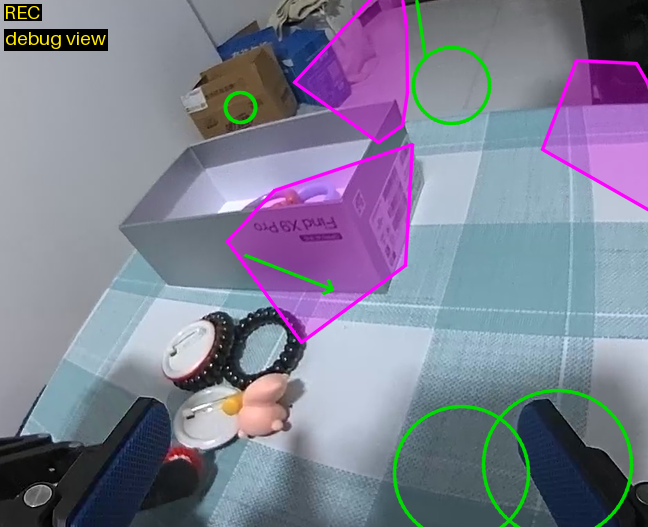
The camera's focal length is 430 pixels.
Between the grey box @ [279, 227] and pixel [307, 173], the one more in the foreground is the grey box @ [279, 227].
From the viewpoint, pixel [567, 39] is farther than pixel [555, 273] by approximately 1.037 metres.
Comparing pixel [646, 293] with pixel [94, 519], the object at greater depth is pixel [646, 293].
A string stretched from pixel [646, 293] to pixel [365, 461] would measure 0.143 metres.
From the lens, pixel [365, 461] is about 0.161 metres away.
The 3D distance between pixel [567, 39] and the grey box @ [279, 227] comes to 1.568 metres.
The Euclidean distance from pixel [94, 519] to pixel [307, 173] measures 0.269 metres.
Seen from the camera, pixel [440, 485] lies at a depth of 0.141 metres.
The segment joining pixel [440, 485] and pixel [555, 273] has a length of 0.111 metres.
